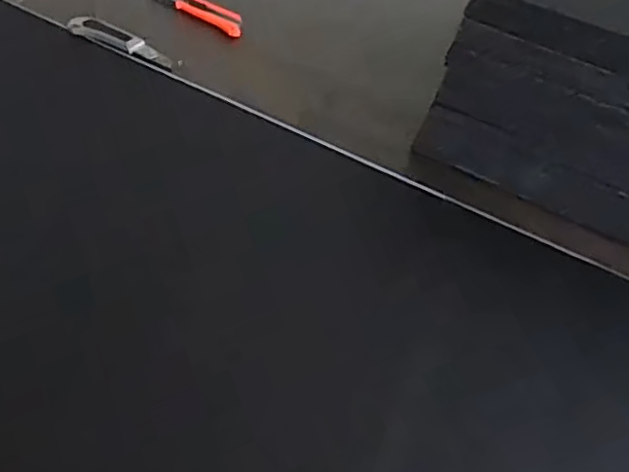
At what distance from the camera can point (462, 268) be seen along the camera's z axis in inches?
32.88

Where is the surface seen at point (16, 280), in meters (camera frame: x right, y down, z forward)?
(-0.435, 0.063, 0.876)

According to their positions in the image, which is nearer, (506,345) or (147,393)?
(506,345)

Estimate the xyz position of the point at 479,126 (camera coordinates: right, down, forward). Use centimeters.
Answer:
(20.2, -14.2, 78.9)

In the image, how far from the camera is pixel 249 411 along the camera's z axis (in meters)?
0.95

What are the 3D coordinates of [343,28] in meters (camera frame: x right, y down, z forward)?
(0.055, -0.417, 1.198)

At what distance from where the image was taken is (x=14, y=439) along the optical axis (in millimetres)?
829

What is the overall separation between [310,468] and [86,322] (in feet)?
1.24

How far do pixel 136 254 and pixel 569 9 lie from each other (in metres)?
0.78

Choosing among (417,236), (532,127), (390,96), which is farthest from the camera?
(390,96)

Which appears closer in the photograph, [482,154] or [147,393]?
[482,154]

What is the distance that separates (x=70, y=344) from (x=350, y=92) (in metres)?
0.74

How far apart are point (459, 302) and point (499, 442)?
169mm

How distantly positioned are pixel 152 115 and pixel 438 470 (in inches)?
25.02

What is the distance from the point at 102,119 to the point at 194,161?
159mm

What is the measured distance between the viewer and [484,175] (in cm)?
83.5

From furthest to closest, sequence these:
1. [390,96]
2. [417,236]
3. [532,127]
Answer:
1. [390,96]
2. [417,236]
3. [532,127]

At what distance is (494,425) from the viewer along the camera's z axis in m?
0.84

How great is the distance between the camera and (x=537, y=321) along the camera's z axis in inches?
31.23

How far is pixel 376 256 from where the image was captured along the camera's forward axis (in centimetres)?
90.0

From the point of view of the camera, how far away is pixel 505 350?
824 mm

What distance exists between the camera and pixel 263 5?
1.21 meters

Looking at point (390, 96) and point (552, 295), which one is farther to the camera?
point (390, 96)
